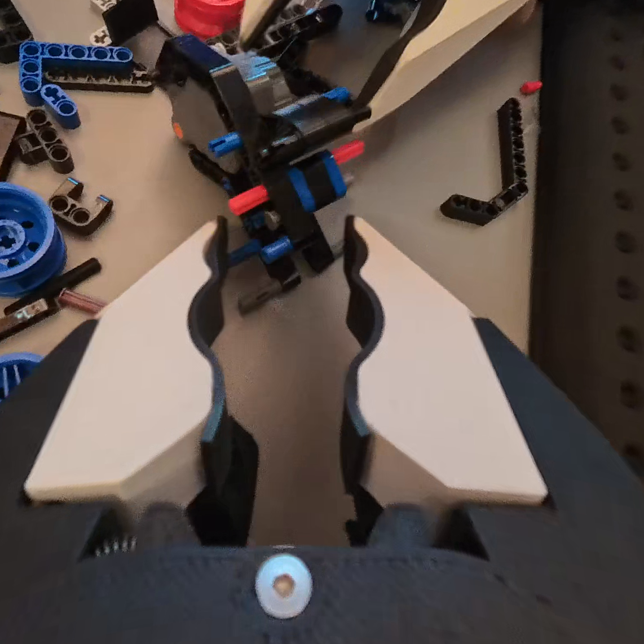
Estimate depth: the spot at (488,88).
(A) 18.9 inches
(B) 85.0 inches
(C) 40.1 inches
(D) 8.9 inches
D
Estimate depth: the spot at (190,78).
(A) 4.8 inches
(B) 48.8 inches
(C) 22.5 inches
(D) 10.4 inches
A
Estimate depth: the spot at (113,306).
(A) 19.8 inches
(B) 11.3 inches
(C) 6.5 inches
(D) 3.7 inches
D
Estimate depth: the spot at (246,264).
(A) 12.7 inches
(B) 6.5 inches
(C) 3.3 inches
B
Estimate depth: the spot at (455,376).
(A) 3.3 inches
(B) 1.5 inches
A
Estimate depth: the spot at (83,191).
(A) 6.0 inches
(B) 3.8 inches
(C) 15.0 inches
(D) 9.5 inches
A
